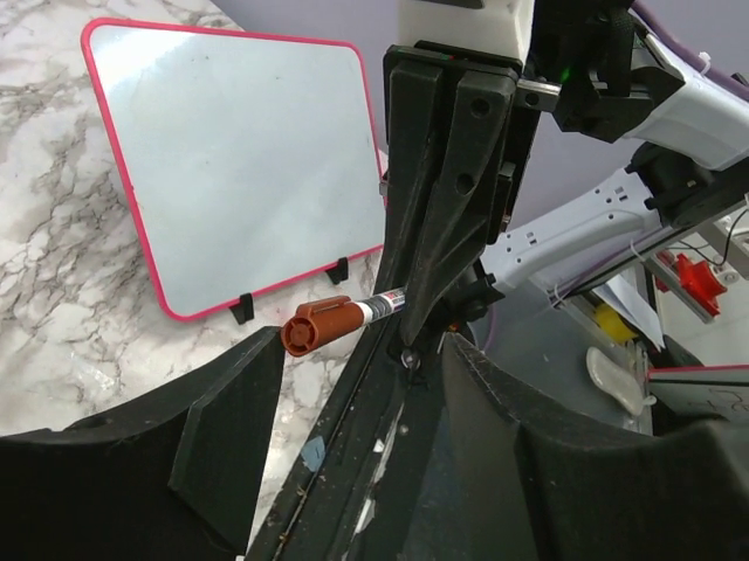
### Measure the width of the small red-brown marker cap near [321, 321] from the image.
13 mm

